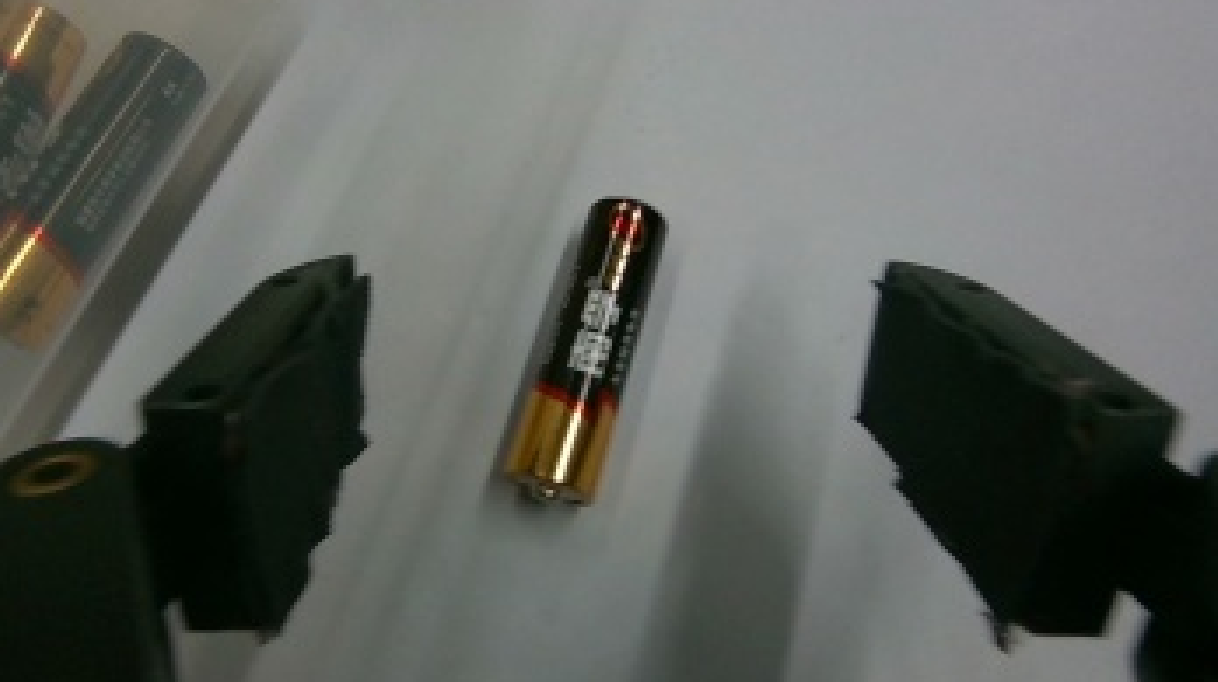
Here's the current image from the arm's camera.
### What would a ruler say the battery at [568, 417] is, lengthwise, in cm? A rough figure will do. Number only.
5

